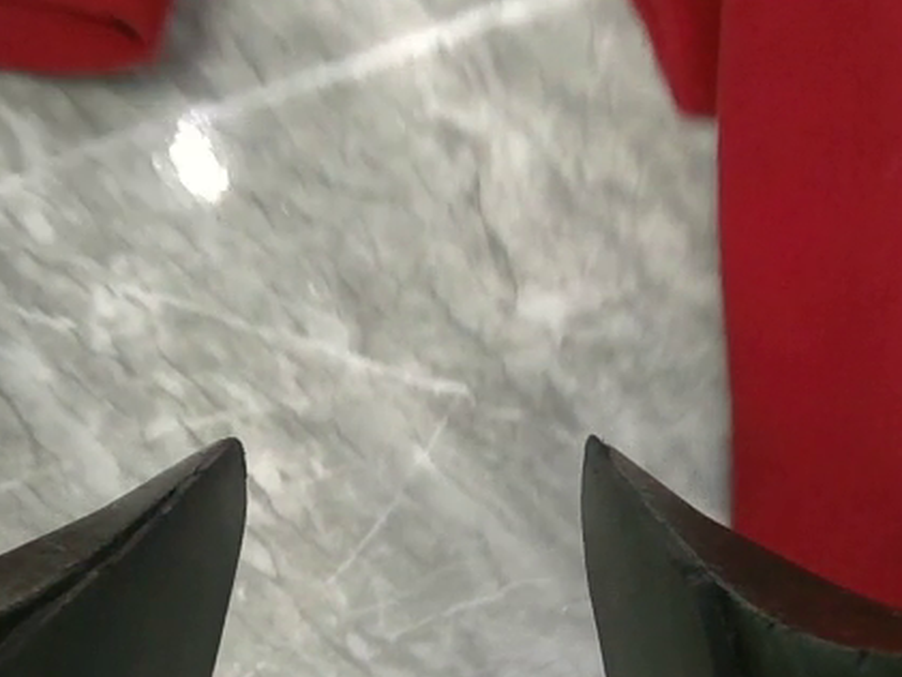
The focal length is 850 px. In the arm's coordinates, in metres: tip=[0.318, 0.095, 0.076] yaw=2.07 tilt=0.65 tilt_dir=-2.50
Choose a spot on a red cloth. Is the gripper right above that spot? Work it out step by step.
Red cloth: pixel (881, 18)
Going straight down, the gripper lands at: (449, 369)
Offset right in the image ≈ 0.093 m
Offset up in the image ≈ 0.081 m
Image right, in the arm's axes = (cos(yaw), sin(yaw)) = (cos(2.07), sin(2.07)) = (-0.479, 0.878)
Image up, in the arm's axes = (-sin(yaw), cos(yaw)) = (-0.878, -0.479)
Move = offset right × image right + offset up × image up = 0.093 × (-0.479, 0.878) + 0.081 × (-0.878, -0.479) = (-0.116, 0.043) m
Goal = tip + move = (0.318, 0.095) + (-0.116, 0.043) = (0.202, 0.138) m
Distance to move = √((-0.116)² + 0.043²) = 0.124 m
Lined up (within 0.02 m)? 0.124 ≥ 0.02, so no
